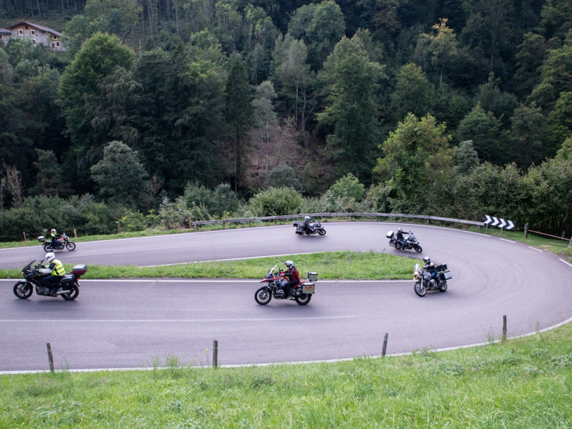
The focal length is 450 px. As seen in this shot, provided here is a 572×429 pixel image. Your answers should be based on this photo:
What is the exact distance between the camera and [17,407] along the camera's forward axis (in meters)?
7.98

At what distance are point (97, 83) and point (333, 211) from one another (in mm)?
36059

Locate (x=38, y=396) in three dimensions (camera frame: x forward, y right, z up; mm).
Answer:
(8885, -4894, -3591)

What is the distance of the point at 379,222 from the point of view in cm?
3035

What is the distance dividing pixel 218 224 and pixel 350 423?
24.1 meters

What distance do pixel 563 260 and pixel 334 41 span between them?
66597 mm

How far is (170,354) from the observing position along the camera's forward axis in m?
12.1

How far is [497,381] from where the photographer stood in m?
7.78

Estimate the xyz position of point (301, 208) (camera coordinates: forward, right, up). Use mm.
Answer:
(33051, 1188, 444)

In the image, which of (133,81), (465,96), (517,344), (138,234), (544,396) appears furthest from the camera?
(465,96)

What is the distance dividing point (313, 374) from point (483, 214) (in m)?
23.2

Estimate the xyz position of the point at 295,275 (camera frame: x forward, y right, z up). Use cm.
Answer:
(1574, 34, -213)

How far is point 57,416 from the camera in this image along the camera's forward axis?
742cm

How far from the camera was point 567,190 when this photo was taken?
26824mm

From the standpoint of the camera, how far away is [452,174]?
35.7 meters

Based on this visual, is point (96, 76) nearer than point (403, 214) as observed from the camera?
No

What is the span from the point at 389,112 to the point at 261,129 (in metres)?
22.9

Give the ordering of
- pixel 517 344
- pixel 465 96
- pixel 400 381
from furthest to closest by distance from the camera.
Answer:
pixel 465 96 → pixel 517 344 → pixel 400 381

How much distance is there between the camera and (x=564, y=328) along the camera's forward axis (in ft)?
44.3

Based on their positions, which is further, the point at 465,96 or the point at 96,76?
the point at 465,96

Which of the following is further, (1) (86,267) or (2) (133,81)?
(2) (133,81)

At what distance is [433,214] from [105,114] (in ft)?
127

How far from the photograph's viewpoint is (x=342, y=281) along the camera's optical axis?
18553 mm
